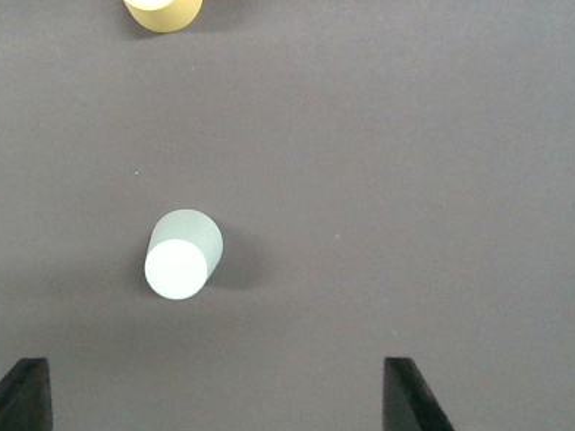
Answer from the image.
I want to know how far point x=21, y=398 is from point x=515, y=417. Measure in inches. 24.9 inches
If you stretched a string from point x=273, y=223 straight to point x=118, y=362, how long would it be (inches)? 9.0 inches
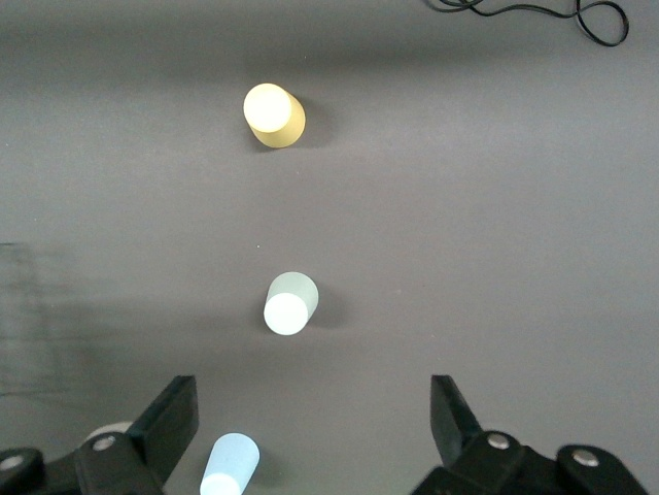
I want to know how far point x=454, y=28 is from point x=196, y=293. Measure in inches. 20.6 inches
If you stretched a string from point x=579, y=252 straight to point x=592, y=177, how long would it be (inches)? 4.2 inches
